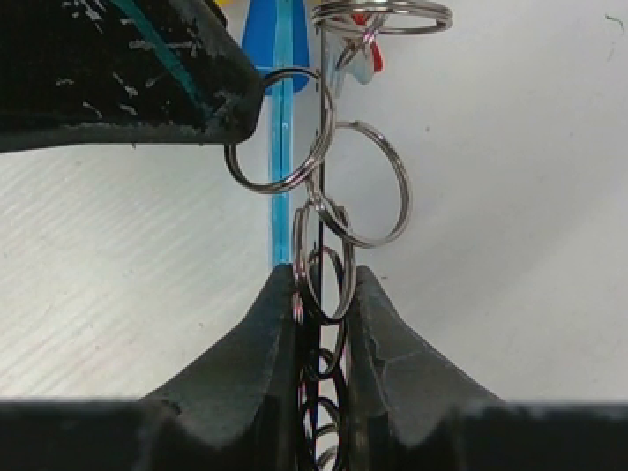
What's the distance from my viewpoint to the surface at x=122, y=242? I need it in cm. About 24.6 centimetres
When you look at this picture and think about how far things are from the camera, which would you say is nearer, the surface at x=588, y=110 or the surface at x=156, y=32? The surface at x=156, y=32
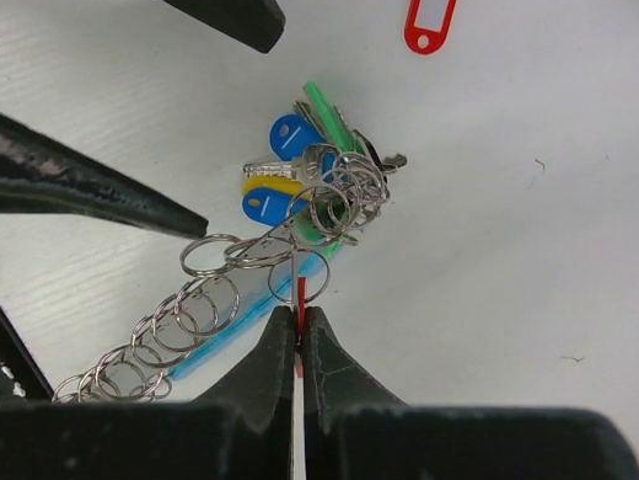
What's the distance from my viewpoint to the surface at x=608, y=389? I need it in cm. About 33.1 centimetres
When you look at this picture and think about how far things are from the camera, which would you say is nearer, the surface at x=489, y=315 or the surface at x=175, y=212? The surface at x=175, y=212
